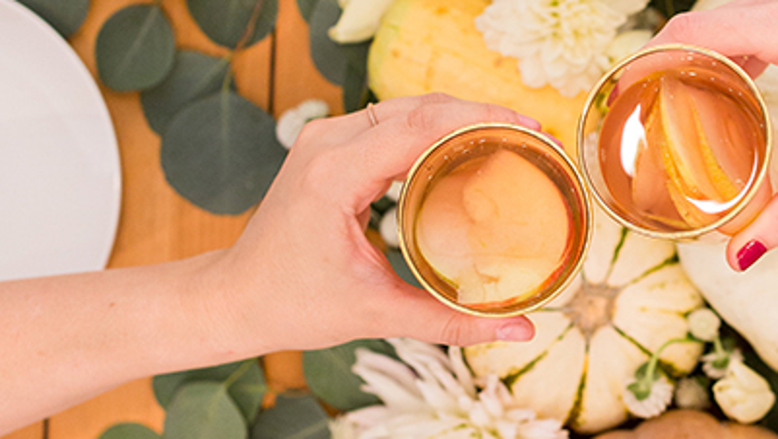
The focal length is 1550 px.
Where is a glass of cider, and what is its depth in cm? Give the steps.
Location: (678, 142)
Opposite edges: (600, 82), (759, 210)
Apparent size = √((759 − 600)² + (210 − 82)²) = 204 px
Actual size ≈ 8.8 cm
Distance from the camera = focal length × actual size ÷ apparent size = 1550 × 8.8 ÷ 204 = 66.9 cm
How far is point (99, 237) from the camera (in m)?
0.888
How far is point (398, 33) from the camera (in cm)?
82.5
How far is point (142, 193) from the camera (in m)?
0.916
